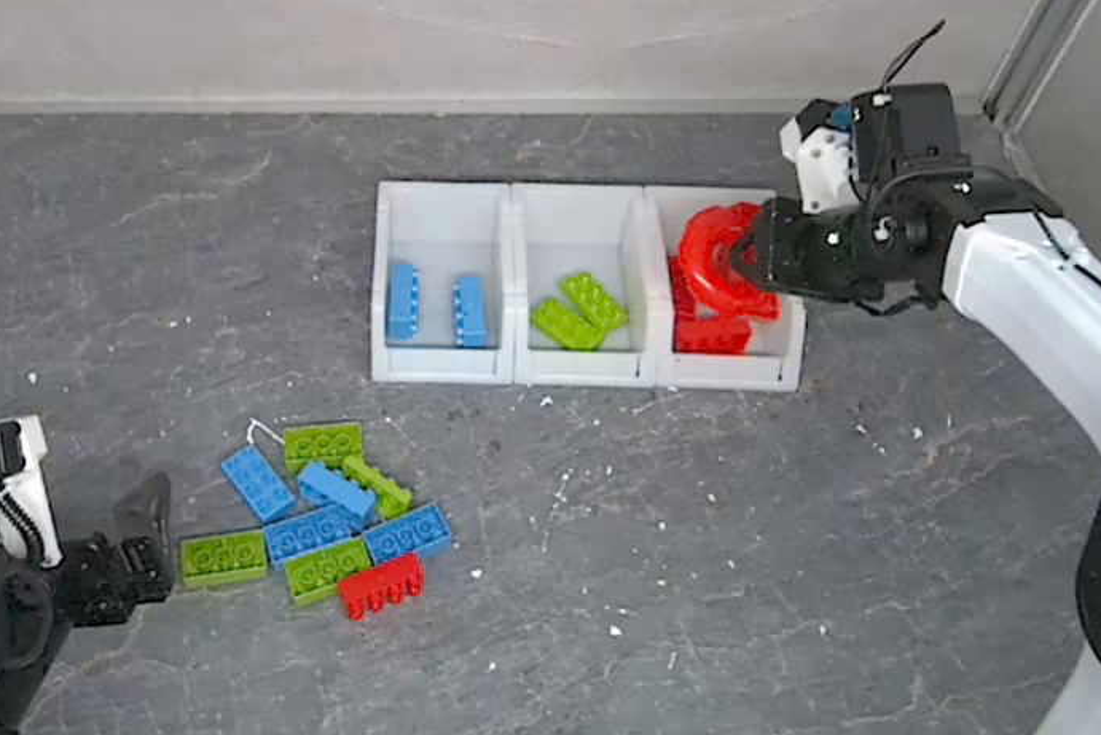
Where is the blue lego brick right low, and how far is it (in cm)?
(472, 313), 103.1 cm
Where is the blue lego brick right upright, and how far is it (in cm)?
(405, 281), 105.1 cm
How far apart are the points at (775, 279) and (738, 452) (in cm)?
21.5
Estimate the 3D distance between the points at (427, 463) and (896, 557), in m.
0.381
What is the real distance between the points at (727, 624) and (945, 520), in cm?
21.0
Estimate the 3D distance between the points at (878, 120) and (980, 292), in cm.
15.8
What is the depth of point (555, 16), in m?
1.183
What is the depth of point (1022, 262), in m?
0.622
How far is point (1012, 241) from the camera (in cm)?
63.8
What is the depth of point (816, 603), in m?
0.903
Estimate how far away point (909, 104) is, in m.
0.745
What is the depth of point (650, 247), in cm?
101.7
